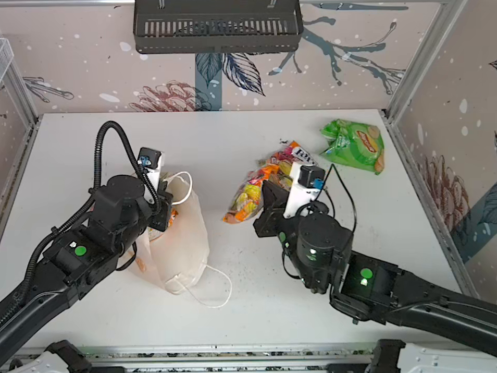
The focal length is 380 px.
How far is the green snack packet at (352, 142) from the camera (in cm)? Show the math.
Physical size ≈ 18.1 cm
Edge pixels: (321, 132), (384, 153)
Apparent size = sqrt((384 - 321)^2 + (153 - 132)^2) = 66 px
Depth = focal length * physical size / apparent size = 380 * 18.1 / 66 = 104.2 cm
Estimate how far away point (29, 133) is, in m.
1.250
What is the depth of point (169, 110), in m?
1.252
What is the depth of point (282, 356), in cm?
80.5
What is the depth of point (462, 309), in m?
0.473
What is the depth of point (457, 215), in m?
0.972
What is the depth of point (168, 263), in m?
0.866
